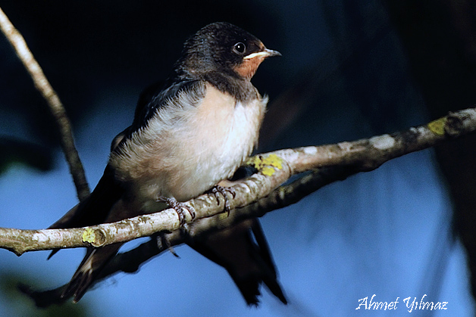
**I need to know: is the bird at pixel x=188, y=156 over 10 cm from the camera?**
Yes

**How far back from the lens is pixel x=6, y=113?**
24.2 cm

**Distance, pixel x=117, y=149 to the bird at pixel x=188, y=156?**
2.5 cm

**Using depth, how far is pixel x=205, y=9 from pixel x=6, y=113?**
6.8 cm

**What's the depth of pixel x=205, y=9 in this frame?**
25.2 cm

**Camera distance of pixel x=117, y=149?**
27.1 cm

